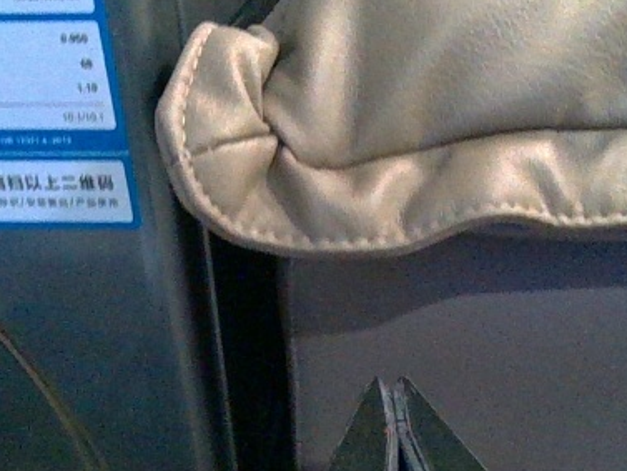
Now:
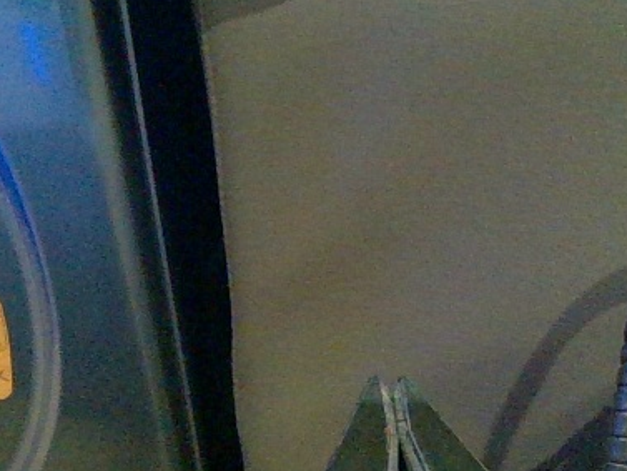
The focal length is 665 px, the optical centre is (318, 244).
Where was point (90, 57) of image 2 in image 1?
[188, 381]
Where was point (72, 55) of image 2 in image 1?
[171, 383]
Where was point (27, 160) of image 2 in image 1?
[120, 456]
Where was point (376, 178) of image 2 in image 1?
hidden
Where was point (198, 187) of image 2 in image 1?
[271, 431]
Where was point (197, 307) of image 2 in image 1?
out of view
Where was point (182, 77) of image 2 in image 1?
[261, 351]
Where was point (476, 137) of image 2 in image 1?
[550, 425]
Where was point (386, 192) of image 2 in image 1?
hidden
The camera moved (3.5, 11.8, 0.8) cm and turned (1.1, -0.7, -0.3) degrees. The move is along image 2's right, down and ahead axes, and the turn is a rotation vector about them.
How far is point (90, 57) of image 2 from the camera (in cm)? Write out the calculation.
Match in image 1: (188, 381)
Lens distortion: small
Corrected for the turn = (188, 381) rotated by (-1.1, 0.7, 0.3) degrees = (195, 393)
Parallax in y = 393 - 57 = 336 px
Pixels from centre = 393 - 244 = 149 px
Depth = (focal length * move down - pixels from centre * move ahead) / parallax = (665 * 11.8 - 149 * 0.8) / 336 = (7847 - 119.2) / 336 = 7727.8 / 336 = 23.0 cm
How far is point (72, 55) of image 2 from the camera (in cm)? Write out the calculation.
Match in image 1: (171, 383)
Lens distortion: small
Corrected for the turn = (171, 383) rotated by (-1.1, 0.7, 0.3) degrees = (178, 395)
Parallax in y = 395 - 55 = 340 px
Pixels from centre = 395 - 244 = 151 px
Depth = (focal length * move down - pixels from centre * move ahead) / parallax = (665 * 11.8 - 151 * 0.8) / 340 = (7847 - 120.8) / 340 = 7726.2 / 340 = 22.7 cm
